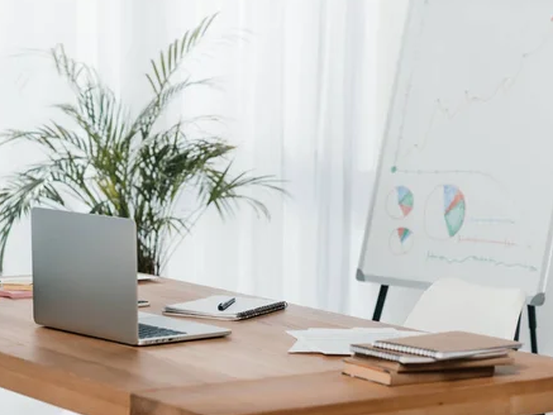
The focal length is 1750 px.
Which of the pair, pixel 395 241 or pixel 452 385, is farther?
pixel 395 241

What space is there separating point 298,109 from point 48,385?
450 cm

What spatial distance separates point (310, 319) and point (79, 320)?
2.12 feet

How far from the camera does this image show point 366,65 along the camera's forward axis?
7.41 meters

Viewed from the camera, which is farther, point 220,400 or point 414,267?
point 414,267

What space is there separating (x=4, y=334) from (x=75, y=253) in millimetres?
226

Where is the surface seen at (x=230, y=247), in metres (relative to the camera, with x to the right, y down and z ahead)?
(-0.19, 0.17, 7.29)

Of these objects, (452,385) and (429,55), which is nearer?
(452,385)

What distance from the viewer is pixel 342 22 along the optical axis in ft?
24.4

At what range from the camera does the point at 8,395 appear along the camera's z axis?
6.61 metres

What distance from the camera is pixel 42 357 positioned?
319 centimetres

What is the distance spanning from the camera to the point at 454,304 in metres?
4.62

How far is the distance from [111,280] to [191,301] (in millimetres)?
862

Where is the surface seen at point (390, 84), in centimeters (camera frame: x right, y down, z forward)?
(47, -50, 718)

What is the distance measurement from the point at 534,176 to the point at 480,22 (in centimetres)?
63

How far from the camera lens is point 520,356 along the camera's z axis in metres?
3.42

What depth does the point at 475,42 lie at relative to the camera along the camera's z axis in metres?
6.00

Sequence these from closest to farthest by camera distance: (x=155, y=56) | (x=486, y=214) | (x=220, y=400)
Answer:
(x=220, y=400) < (x=486, y=214) < (x=155, y=56)

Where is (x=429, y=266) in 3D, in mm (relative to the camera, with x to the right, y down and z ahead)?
(524, 201, 6000)

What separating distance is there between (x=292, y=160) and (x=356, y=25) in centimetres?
63

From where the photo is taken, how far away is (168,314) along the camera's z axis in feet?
13.1

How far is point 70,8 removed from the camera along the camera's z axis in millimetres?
6671

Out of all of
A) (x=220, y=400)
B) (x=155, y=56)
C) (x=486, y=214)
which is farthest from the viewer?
(x=155, y=56)
